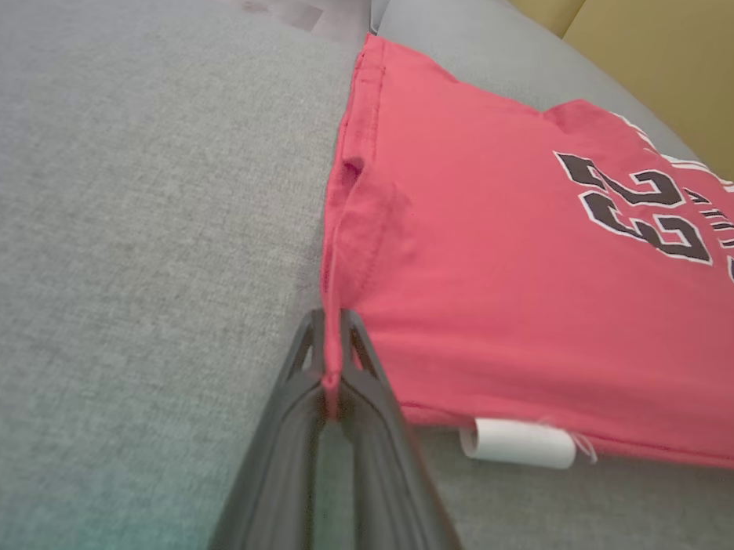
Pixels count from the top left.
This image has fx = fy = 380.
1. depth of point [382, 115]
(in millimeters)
Approximately 226 millimeters.
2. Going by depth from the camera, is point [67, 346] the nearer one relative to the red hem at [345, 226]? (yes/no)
Yes
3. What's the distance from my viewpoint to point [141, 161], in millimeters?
Estimated at 135 millimeters.
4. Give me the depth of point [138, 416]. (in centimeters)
Around 8.6 centimeters.
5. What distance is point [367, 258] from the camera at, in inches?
5.3 inches from the camera.
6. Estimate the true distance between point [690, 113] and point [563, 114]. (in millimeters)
My estimate is 729 millimeters.
